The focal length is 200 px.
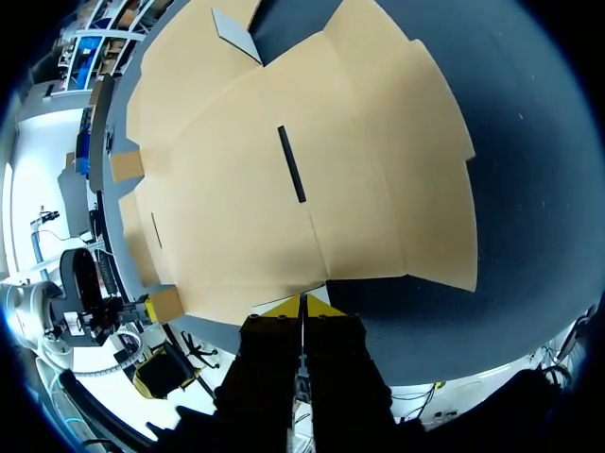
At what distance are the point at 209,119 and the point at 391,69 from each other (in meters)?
0.129

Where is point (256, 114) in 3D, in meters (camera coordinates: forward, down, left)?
(0.106, -0.069, 0.029)

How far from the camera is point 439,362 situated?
8.6cm

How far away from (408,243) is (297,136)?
3.08 inches

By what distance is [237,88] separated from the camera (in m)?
0.108

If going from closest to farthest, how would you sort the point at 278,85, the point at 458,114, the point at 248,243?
the point at 458,114 → the point at 278,85 → the point at 248,243

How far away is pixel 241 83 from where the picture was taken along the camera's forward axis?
0.105m

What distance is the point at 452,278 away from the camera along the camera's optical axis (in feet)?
0.255

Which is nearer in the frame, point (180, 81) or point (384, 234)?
point (384, 234)

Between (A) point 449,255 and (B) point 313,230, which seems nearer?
(A) point 449,255

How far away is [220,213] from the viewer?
0.135m

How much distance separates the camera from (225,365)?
1.874 meters

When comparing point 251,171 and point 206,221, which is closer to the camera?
point 251,171

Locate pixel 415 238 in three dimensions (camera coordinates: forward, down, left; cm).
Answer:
(8.3, 0.5, -5.2)

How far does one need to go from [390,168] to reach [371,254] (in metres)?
0.042

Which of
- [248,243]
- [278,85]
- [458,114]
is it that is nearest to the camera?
[458,114]

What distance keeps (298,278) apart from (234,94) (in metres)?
0.130

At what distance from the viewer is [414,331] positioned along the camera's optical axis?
91 mm

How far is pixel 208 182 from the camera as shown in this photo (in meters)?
0.136

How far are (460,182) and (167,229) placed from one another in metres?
0.250

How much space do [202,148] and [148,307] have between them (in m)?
0.184

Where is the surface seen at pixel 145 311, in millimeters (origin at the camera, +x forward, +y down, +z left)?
(156, 97, 182)

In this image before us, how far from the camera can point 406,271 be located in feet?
0.290
